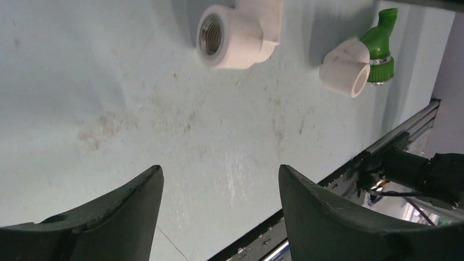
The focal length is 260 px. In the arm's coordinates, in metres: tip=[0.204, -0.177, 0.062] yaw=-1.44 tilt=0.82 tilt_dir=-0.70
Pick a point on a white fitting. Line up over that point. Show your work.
White fitting: pixel (239, 30)
Spot straight below the gripper: (173, 141)
Offset right in the image ≈ 0.029 m
Offset up in the image ≈ 0.076 m
Image right, in the arm's axes = (cos(yaw), sin(yaw)) = (cos(-1.44), sin(-1.44)) = (0.130, -0.991)
Image up, in the arm's axes = (-sin(yaw), cos(yaw)) = (0.991, 0.130)
Move = offset right * image right + offset up * image up = 0.029 * (0.130, -0.991) + 0.076 * (0.991, 0.130) = (0.079, -0.019) m
Target = tip + move = (0.204, -0.177) + (0.079, -0.019) = (0.283, -0.196) m
Length of the move = sqrt(0.079^2 + (-0.019)^2) = 0.081 m
Lined up to begin with (within 0.02 m)? 0.081 >= 0.02, so no
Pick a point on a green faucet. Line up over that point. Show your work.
Green faucet: pixel (374, 39)
Spot straight below the gripper: (173, 141)
Offset right in the image ≈ 0.249 m
Offset up in the image ≈ 0.072 m
Image right, in the arm's axes = (cos(yaw), sin(yaw)) = (cos(-1.44), sin(-1.44)) = (0.130, -0.991)
Image up, in the arm's axes = (-sin(yaw), cos(yaw)) = (0.991, 0.130)
Move = offset right * image right + offset up * image up = 0.249 * (0.130, -0.991) + 0.072 * (0.991, 0.130) = (0.104, -0.237) m
Target = tip + move = (0.204, -0.177) + (0.104, -0.237) = (0.308, -0.414) m
Length of the move = sqrt(0.104^2 + (-0.237)^2) = 0.259 m
Lined up to begin with (within 0.02 m)? 0.259 >= 0.02, so no
